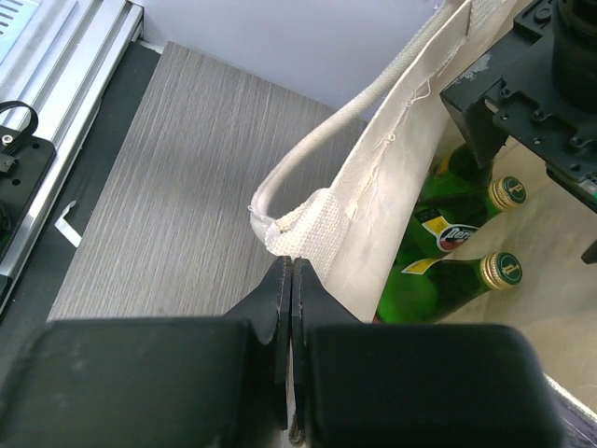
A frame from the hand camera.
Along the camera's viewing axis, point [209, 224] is 38.8 cm out.
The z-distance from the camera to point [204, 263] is 37.2 cm.
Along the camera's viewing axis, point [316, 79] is 48.0 cm out.
